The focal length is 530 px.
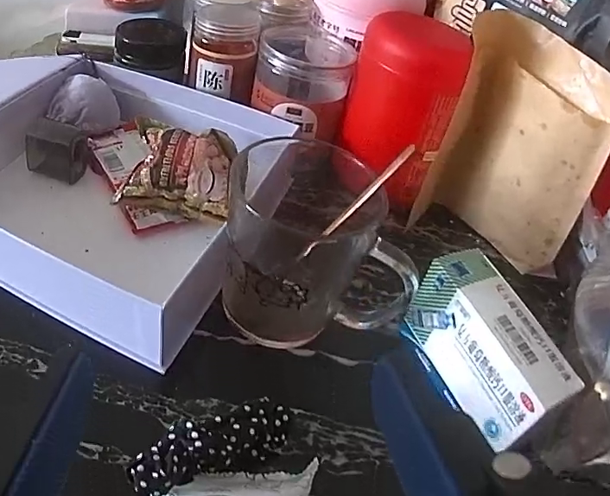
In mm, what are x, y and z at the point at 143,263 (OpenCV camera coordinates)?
(-112, 11, 361)

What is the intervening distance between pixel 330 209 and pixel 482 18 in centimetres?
17.5

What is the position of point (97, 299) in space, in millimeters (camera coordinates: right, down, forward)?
(-116, 30, 283)

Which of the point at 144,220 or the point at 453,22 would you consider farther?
the point at 453,22

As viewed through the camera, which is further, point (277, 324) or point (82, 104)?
point (82, 104)

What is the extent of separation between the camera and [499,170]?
1.350 feet

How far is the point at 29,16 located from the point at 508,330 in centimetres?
66.1

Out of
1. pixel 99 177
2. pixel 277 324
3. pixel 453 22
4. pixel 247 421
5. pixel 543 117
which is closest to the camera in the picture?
pixel 247 421

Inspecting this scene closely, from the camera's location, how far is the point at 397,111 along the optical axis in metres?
0.405

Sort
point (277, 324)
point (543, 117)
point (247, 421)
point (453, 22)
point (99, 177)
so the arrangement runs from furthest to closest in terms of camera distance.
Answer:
1. point (453, 22)
2. point (99, 177)
3. point (543, 117)
4. point (277, 324)
5. point (247, 421)

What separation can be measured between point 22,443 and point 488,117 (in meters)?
0.404

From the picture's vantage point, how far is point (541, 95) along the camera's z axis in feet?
1.142

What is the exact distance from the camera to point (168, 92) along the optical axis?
449 millimetres

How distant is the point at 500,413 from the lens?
0.289 metres

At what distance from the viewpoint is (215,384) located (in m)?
0.311

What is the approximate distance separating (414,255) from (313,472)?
0.735ft

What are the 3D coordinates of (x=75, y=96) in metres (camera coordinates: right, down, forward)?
(-0.196, -0.131, 0.415)

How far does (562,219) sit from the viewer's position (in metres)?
0.385

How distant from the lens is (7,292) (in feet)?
1.044

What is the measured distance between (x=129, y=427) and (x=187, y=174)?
178 millimetres

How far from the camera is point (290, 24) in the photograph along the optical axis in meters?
0.459

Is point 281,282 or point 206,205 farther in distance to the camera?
point 206,205

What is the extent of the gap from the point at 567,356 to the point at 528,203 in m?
0.144
